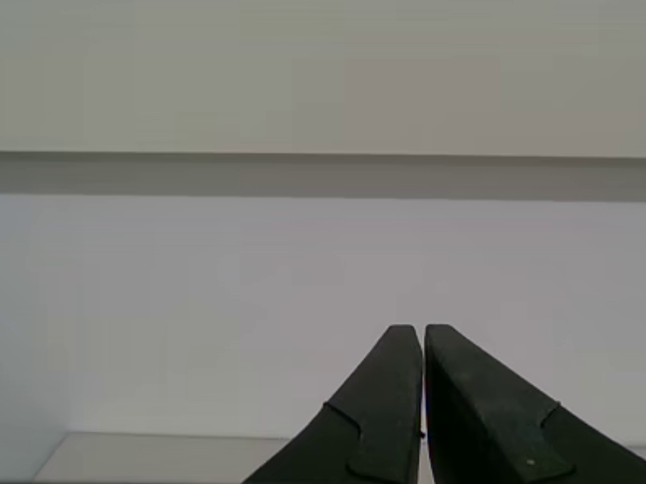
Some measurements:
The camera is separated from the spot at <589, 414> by 62.6 centimeters.
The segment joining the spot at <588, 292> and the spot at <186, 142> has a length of 38.4 centimeters.
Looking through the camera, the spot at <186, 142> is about 51.4 centimeters away.
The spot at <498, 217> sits 57.3 centimeters from the camera.
